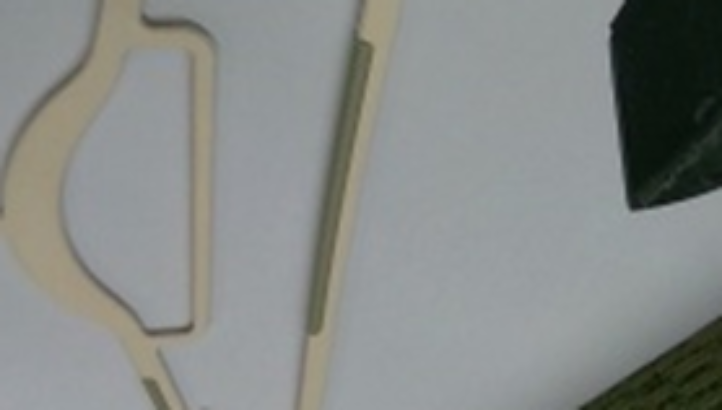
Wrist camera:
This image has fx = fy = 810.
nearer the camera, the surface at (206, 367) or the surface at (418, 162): the surface at (418, 162)
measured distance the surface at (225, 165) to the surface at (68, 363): 12.5 centimeters
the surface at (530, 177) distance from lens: 32.3 centimeters
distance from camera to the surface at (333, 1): 24.6 centimeters
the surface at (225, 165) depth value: 28.2 centimeters
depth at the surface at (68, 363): 33.9 centimeters
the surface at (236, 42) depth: 24.8 centimeters
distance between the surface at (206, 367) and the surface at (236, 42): 17.2 centimeters
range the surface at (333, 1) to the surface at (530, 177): 11.8 centimeters
